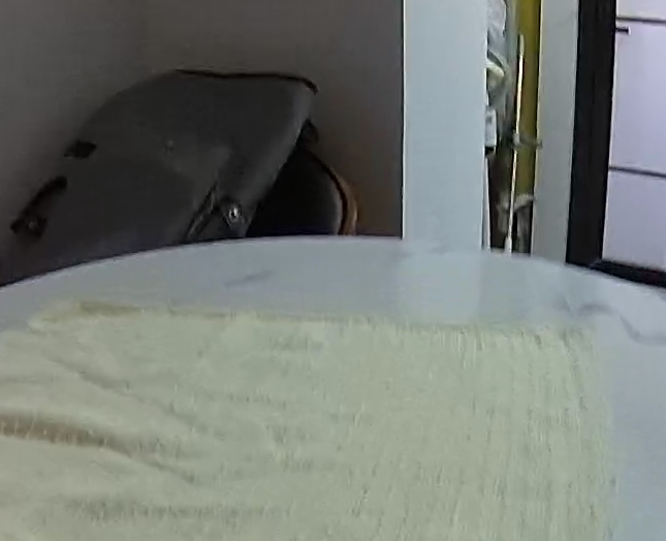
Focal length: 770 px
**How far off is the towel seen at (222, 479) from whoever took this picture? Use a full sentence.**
The distance from the camera to the towel seen at (222, 479) is 28.1 cm.

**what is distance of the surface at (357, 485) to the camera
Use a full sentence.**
The camera's distance to the surface at (357, 485) comes out to 27.5 cm.

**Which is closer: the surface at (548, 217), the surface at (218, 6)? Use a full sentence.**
The nearer to the camera, of the surface at (548, 217) and the surface at (218, 6), is the surface at (218, 6).

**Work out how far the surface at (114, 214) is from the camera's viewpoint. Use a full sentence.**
The photo places the surface at (114, 214) at a depth of 93.5 cm.

